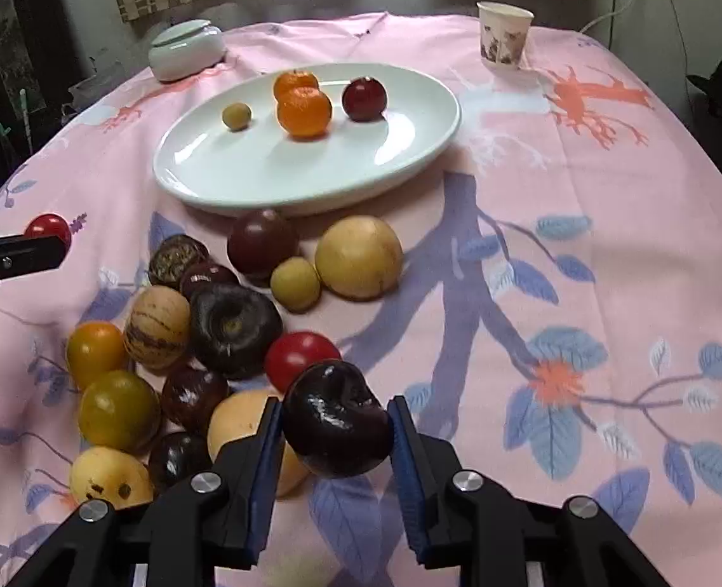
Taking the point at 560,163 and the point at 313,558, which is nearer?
the point at 313,558

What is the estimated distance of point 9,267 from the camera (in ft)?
0.432

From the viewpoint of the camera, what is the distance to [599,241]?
210 mm

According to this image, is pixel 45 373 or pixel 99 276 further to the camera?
pixel 99 276

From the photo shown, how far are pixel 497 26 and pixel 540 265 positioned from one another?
356 mm

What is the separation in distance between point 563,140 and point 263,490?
33.9cm

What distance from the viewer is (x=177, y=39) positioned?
1.587 feet

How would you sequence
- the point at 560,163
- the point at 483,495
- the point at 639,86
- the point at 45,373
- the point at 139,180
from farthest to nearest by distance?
the point at 639,86 > the point at 139,180 > the point at 560,163 > the point at 45,373 > the point at 483,495

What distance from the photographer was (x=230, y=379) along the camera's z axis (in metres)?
0.174

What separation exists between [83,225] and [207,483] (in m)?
0.328

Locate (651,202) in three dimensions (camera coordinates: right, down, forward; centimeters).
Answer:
(21.8, -7.0, 22.7)

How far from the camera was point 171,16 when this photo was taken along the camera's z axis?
3.405ft

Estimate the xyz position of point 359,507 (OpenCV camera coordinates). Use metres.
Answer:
(0.000, 0.085, 0.140)

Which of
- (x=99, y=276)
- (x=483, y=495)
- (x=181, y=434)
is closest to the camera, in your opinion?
(x=483, y=495)

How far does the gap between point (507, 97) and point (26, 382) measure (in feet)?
1.595

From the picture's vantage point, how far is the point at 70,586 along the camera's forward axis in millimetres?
36

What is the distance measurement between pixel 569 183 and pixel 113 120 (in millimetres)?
592

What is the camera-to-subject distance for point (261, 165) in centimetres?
29.4

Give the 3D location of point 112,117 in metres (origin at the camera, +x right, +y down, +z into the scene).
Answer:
(-0.380, -0.281, 0.472)

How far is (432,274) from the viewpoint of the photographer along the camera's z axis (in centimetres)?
21.4

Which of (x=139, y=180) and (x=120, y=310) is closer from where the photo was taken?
(x=120, y=310)

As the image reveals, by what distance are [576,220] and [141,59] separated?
1.659 meters

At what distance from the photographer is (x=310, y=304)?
20.2 cm
